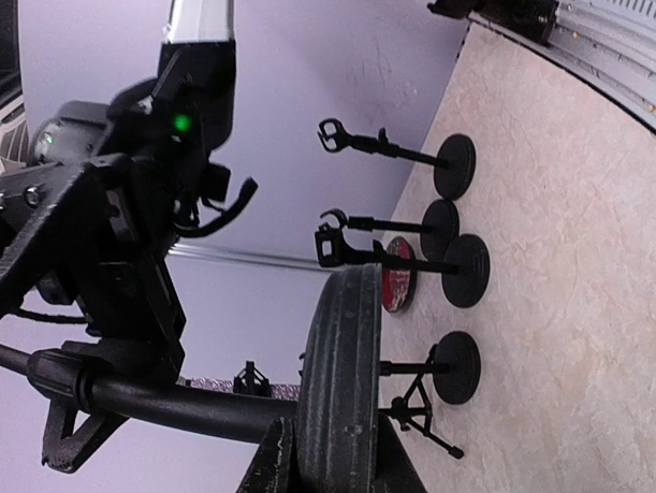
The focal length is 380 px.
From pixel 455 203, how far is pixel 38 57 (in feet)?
3.003

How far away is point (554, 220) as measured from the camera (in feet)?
1.264

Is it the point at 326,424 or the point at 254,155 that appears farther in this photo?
the point at 254,155

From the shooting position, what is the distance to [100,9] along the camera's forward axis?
0.551 m

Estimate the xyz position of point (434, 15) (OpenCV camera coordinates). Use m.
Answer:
(0.212, -0.457, 0.637)

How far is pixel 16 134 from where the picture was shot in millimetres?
1616

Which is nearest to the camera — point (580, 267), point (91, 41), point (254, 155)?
point (580, 267)

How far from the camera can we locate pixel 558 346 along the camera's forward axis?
1.153ft

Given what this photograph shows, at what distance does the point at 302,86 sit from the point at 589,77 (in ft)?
1.801

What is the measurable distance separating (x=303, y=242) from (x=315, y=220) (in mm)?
84

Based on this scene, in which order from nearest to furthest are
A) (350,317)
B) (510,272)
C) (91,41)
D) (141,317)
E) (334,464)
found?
(334,464) → (350,317) → (141,317) → (510,272) → (91,41)

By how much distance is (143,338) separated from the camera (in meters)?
0.167

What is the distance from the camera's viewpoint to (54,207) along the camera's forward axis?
106mm

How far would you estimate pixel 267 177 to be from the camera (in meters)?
0.880

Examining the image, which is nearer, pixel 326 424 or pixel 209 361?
pixel 326 424

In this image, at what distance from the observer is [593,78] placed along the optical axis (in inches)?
12.72

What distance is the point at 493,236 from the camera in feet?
1.642

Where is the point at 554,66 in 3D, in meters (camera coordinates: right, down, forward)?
(0.288, -0.228, 0.384)

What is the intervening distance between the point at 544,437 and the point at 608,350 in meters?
0.126

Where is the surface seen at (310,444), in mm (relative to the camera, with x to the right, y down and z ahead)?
(-3, 39, 68)

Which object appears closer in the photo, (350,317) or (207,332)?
(350,317)

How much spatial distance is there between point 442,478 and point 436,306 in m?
0.291

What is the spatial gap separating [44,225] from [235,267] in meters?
0.921
